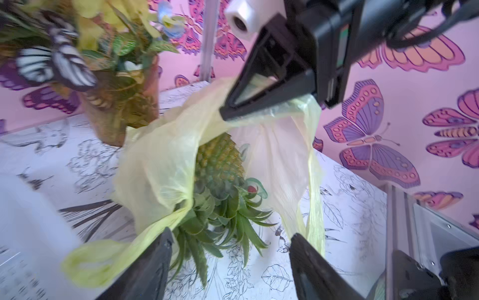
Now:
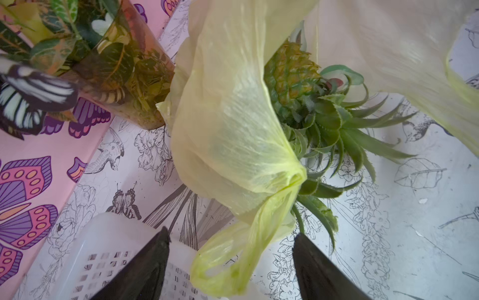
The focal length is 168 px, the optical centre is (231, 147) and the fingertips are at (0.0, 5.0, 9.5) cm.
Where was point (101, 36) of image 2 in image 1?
[126, 70]
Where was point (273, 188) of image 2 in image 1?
[170, 204]
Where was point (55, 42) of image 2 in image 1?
[99, 56]
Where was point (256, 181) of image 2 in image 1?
[164, 190]
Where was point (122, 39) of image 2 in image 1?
[137, 79]
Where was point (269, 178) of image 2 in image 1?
[172, 193]
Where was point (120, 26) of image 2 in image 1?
[143, 73]
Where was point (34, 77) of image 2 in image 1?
[78, 65]
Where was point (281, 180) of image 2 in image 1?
[177, 198]
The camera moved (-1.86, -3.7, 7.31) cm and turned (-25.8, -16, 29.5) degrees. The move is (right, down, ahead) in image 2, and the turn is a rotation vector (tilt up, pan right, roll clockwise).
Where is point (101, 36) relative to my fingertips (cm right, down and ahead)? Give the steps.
Same point in image 1: (126, 70)
Lens distortion: small, but non-square pixels can throw off triangulation
Estimated depth ≈ 19.9 cm
Right of the camera ≈ -15.5 cm
Down from the camera ≈ -12.2 cm
From the fingertips = (right, down, depth) - fingertips = (-15.5, -12.2, 19.9) - (0.0, 5.0, 9.5) = (-15.5, -17.2, 10.4) cm
Is that point where the fingertips would close? no
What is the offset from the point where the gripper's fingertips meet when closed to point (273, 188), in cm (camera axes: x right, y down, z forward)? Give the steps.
Same point in image 1: (170, 204)
Lens distortion: small
Corrected for the turn = (170, 204) rotated by (25.8, 16, -29.5) degrees = (234, 137)
Parallax in y = 137 - 188 = -51 px
Pixels from centre = 137 - 147 = -10 px
Depth = (focal length * move down - pixels from centre * move ahead) / parallax = (168 * (-3.7) - (-10) * 7.31) / (-51) = (-621.6 - (-73.1)) / (-51) = -548.5 / (-51) = 10.8 cm
Right of the camera = (x - centre x) * depth / focal length = (273 - 231) * 10.8 / 168 = 2.7 cm
Down from the camera = (y - centre y) * depth / focal length = (188 - 147) * 10.8 / 168 = 2.6 cm
From the fingertips = (right, down, depth) - fingertips = (2.7, 2.6, 10.8) - (0.0, 5.0, 9.5) = (2.7, -2.4, 1.3) cm
Is that point where the fingertips would close? no
